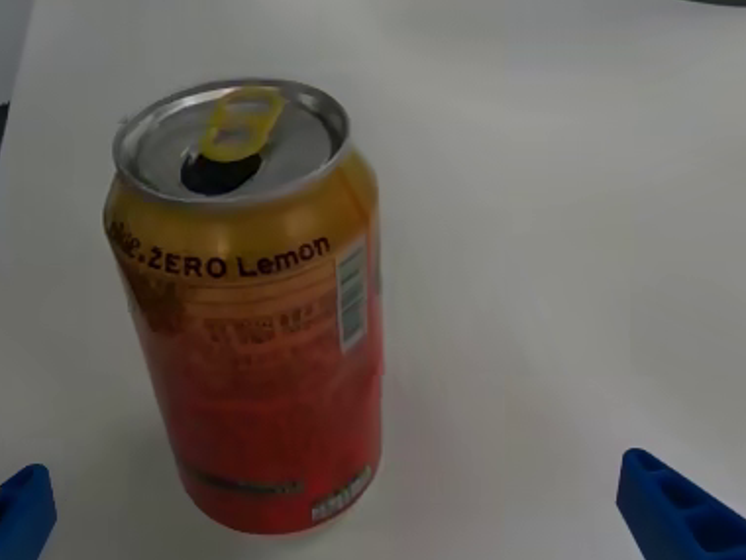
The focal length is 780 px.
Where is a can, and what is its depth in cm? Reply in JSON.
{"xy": [248, 256], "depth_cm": 16.6}
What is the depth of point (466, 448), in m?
0.262
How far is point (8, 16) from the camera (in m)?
1.996
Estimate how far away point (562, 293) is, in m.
0.321
